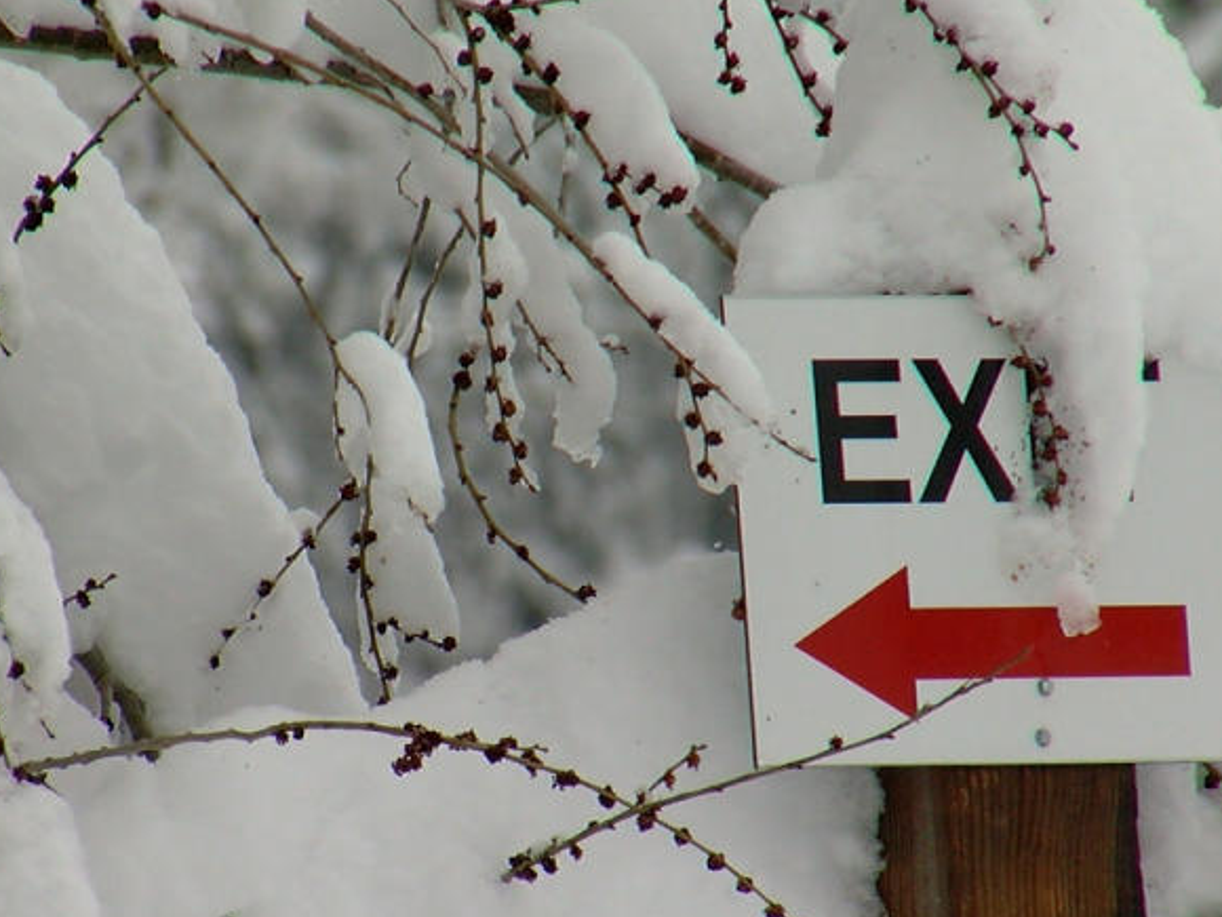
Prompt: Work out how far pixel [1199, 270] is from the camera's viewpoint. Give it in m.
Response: 1.68 meters

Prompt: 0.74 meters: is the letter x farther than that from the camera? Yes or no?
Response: yes

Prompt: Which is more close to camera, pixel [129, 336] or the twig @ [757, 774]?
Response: the twig @ [757, 774]

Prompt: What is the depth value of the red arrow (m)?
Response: 1.65 meters

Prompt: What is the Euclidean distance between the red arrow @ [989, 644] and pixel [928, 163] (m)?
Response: 0.29 meters

